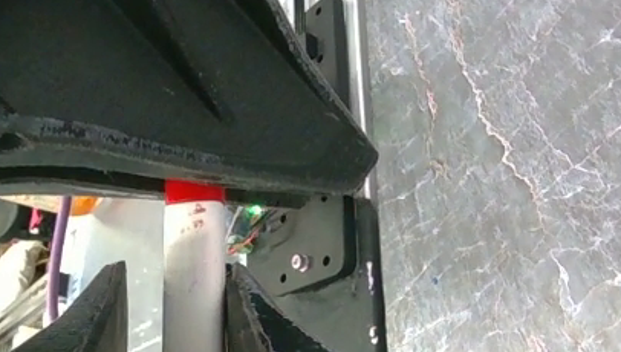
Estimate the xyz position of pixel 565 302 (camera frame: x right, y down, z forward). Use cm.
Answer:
(9.6, 4.9, 27.7)

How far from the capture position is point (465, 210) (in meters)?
0.33

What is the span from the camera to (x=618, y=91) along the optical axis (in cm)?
28.7

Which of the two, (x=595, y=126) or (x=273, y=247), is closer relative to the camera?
(x=595, y=126)

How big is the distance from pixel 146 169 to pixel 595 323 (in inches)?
8.17

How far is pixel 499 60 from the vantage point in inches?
13.35

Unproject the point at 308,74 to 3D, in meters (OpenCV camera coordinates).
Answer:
(-0.001, -0.021, 0.139)

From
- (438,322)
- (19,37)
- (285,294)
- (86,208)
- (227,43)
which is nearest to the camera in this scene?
(19,37)

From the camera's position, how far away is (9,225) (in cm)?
217.4

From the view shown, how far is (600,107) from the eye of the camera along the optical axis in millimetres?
291

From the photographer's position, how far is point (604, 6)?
0.30 meters

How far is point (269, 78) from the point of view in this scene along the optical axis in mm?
134

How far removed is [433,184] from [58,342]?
27.7 centimetres

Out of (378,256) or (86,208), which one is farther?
(86,208)

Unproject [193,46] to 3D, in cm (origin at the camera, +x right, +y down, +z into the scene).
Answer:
(-2.2, -2.4, 12.0)

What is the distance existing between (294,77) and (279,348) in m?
0.06

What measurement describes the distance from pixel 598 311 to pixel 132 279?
0.45 meters

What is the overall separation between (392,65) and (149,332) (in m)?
0.31

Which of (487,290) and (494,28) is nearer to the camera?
(487,290)

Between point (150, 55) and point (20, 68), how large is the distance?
0.080ft

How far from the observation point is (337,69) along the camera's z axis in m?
0.43

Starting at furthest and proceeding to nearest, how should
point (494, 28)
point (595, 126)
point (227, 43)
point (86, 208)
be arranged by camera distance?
point (86, 208) > point (494, 28) > point (595, 126) > point (227, 43)

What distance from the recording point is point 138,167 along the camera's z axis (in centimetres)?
11.3
